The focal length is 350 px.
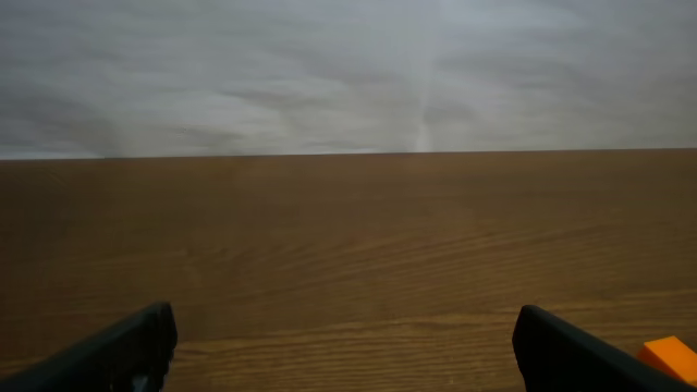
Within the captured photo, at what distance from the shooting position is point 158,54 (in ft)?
1.734

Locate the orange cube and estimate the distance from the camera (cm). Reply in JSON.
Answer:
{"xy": [670, 356], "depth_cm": 21.7}

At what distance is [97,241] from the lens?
1.318 ft

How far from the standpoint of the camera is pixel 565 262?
408 mm

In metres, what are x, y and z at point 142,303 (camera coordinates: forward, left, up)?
(0.326, 0.184, -0.099)

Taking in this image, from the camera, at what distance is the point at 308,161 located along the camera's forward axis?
0.622 m

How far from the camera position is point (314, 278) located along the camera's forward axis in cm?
36.7

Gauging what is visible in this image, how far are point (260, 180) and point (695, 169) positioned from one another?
82.2 centimetres

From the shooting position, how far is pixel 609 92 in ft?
2.226

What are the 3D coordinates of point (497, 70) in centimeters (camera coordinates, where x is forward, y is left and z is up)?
(62.2, -27.7, 22.5)

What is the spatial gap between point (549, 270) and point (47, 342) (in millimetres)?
489

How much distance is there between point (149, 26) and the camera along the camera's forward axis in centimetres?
50.7

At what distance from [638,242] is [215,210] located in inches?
21.90

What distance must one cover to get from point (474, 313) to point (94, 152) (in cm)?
62.5

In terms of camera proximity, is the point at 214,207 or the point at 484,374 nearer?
the point at 484,374

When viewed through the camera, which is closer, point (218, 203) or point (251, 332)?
point (251, 332)

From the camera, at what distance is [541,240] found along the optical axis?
44.8 centimetres

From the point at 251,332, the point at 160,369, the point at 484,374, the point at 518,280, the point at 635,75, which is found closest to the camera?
the point at 160,369
